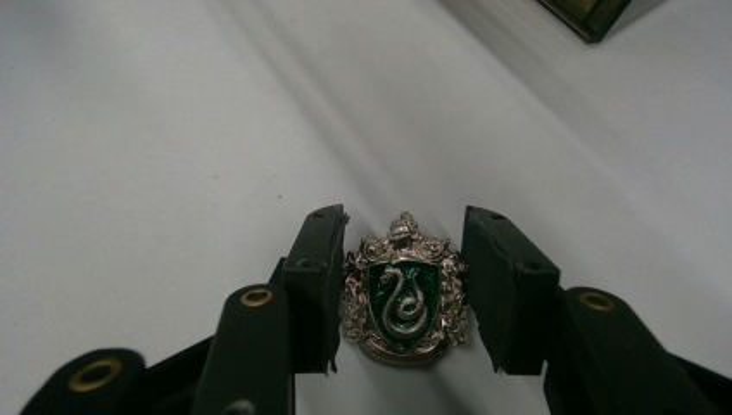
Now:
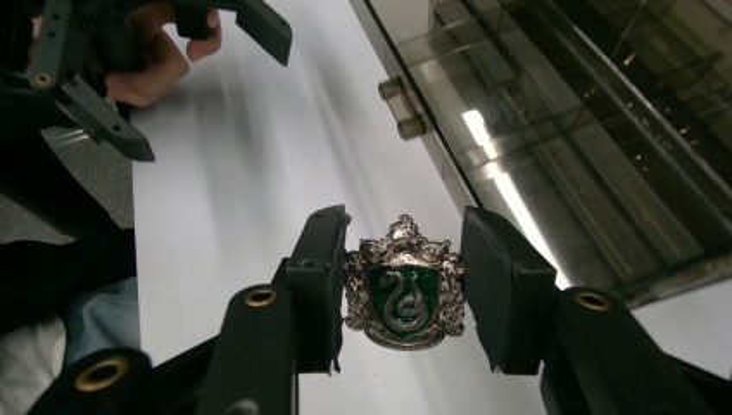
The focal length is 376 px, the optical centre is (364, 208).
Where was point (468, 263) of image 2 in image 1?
on the gripper
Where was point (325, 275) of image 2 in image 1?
on the gripper
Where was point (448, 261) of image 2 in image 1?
moved
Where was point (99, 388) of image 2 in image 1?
on the gripper
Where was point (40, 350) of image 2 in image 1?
out of view
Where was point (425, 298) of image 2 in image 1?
moved
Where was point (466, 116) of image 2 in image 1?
out of view
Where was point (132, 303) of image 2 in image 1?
out of view
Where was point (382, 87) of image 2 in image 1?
out of view
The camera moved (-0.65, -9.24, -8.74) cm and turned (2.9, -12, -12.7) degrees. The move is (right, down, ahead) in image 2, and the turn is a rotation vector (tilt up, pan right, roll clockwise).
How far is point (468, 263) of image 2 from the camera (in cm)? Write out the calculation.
Match in image 1: it moves with the camera, so can't triangulate
Depth by eye ≈ 9.1 cm
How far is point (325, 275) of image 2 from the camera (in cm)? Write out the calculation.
Match in image 1: it moves with the camera, so can't triangulate
Depth by eye ≈ 7.0 cm
